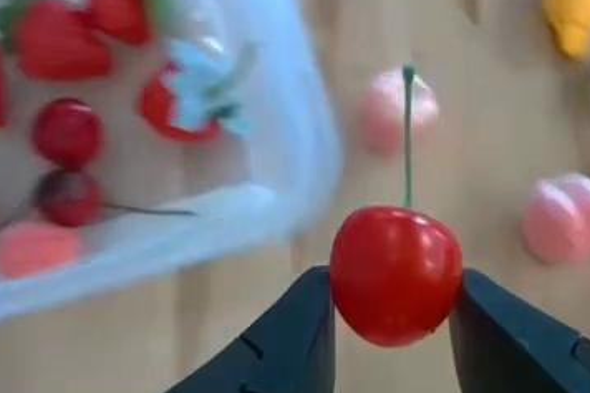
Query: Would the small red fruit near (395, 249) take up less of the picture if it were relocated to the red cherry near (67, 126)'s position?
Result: yes
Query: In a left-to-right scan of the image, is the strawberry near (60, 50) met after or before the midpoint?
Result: before
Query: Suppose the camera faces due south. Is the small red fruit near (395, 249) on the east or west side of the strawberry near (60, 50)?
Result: west
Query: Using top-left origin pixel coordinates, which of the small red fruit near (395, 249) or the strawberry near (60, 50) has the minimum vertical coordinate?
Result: the strawberry
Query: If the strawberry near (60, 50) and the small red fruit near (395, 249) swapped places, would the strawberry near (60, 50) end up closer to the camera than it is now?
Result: yes
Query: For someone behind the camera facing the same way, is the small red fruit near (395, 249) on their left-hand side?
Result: no
